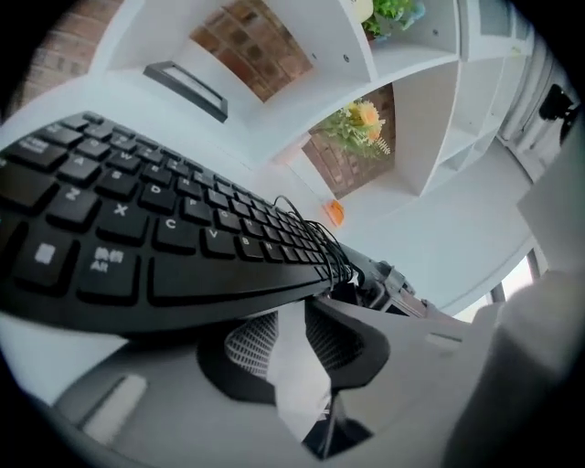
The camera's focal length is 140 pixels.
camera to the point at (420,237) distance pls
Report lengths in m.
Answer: 0.578 m.
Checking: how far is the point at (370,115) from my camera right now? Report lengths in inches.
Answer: 7.9 in.
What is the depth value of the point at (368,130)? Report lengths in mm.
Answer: 227 mm.
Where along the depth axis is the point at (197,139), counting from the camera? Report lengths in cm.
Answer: 13.2 cm.
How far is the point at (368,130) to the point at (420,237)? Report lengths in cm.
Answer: 67.1 cm.
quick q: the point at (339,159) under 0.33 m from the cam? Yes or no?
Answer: No.
